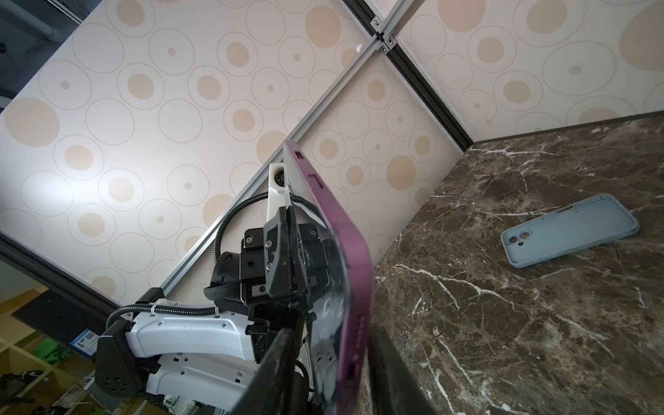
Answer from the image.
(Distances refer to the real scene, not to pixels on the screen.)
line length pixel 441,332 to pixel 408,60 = 0.676 meters.
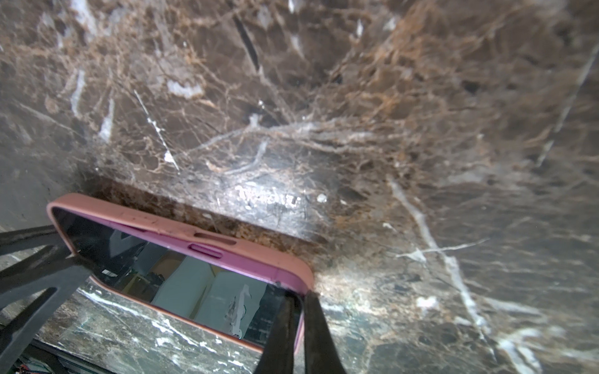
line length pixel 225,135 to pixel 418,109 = 0.072 meters.
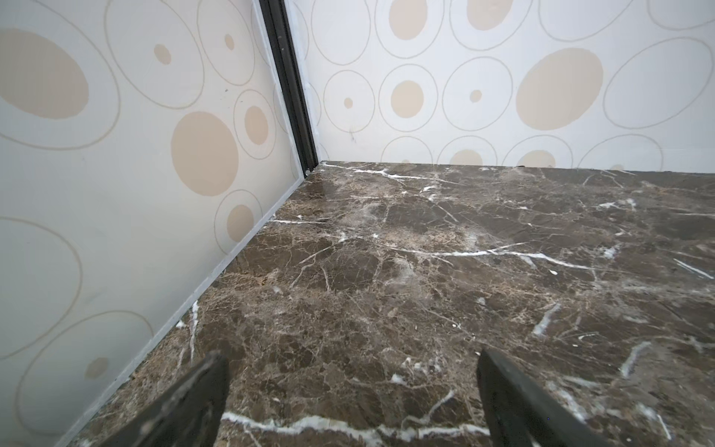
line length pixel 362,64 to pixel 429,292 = 0.377 meters.
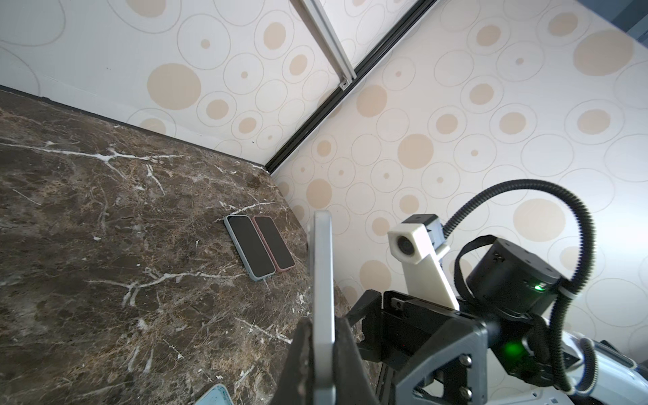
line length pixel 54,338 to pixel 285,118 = 0.676 meters.
